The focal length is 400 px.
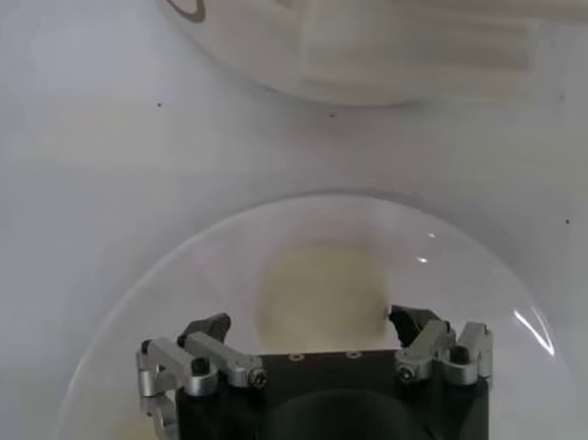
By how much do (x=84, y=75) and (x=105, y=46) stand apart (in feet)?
0.076

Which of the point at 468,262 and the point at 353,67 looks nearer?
the point at 353,67

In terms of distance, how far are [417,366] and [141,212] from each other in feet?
0.587

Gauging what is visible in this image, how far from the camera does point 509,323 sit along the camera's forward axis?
26.5cm

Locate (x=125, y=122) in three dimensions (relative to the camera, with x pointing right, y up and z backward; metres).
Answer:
(-0.105, 0.060, -0.244)

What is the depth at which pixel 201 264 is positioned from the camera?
230mm

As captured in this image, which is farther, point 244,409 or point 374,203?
point 374,203

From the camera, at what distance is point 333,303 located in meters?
0.244

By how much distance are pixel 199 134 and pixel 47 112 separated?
91 millimetres

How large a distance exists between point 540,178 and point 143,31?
0.961ft

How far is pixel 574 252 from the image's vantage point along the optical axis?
28.9 cm

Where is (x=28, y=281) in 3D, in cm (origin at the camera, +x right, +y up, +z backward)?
(-15.6, -3.6, -22.7)

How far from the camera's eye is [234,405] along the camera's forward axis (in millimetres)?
135

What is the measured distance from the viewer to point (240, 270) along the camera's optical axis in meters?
0.236

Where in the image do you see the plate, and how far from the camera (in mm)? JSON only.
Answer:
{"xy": [202, 263], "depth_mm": 230}

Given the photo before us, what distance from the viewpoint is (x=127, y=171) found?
24.2 centimetres

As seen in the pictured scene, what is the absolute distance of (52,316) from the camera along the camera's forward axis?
0.228 m
